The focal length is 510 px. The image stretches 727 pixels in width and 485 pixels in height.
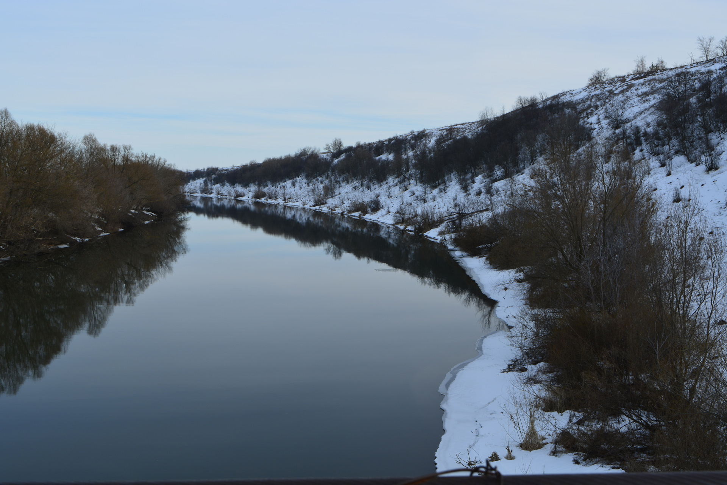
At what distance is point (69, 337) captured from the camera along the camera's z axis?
15.4m

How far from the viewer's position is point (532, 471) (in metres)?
7.09

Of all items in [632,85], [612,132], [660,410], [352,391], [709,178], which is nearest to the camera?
[660,410]

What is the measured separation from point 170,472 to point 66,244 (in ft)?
95.7

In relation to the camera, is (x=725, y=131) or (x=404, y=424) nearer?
(x=404, y=424)

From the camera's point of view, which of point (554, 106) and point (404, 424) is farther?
point (554, 106)

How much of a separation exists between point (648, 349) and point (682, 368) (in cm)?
102

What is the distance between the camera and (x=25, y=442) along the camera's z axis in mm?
9055

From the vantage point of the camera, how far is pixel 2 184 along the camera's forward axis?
2462 cm

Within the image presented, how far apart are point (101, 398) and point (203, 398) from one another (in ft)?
7.26

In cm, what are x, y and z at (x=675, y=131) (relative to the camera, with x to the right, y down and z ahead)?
(1892, -670, 3083)

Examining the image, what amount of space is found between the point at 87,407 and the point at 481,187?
3803 cm

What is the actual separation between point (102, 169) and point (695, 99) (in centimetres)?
4509

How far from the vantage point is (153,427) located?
952 centimetres

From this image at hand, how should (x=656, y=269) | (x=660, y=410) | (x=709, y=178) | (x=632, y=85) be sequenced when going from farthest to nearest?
(x=632, y=85) > (x=709, y=178) > (x=656, y=269) > (x=660, y=410)

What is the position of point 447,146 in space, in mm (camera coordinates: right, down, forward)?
(9929, -11341, 60219)

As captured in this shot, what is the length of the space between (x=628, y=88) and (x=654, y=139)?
23400 millimetres

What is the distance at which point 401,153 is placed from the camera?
76000 millimetres

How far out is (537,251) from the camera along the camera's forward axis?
16.1 m

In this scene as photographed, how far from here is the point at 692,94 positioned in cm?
3769

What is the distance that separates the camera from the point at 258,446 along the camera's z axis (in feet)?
28.9

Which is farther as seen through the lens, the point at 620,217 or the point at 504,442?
the point at 620,217

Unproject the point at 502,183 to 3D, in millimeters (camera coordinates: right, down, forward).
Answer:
(11637, -4953, 42656)
